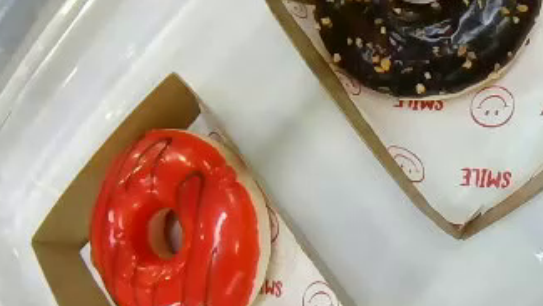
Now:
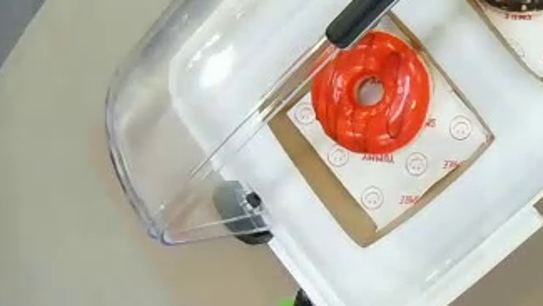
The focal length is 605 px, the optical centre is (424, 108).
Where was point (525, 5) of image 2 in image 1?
[422, 84]
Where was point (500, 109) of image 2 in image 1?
[383, 276]
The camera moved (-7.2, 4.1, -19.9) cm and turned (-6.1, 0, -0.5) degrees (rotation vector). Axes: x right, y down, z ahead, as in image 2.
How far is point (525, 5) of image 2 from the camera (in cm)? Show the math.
Same point in image 1: (422, 84)
Lens distortion: small
With the camera's turn undone = (422, 84) rotated by (6.1, 0, 0.5) degrees = (422, 19)
Parallax in x = 422 - 525 = -103 px
Pixels from centre = 422 - 424 = -2 px
Depth = (focal length × move right - pixels from centre × move ahead) / parallax = (605 × (-7.2) - (-2) × (-19.9)) / (-103) = (-4356 - 39.8) / (-103) = -4395.8 / (-103) = 42.7 cm
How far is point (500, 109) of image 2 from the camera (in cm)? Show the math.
Same point in image 1: (383, 276)
Lens distortion: small
With the camera's turn undone = (383, 276) rotated by (6.1, 0, 0.5) degrees = (383, 208)
Parallax in x = 383 - 500 = -117 px
Pixels from centre = 383 - 424 = -41 px
Depth = (focal length × move right - pixels from centre × move ahead) / parallax = (605 × (-7.2) - (-41) × (-19.9)) / (-117) = (-4356 - 815.9) / (-117) = -5171.9 / (-117) = 44.2 cm
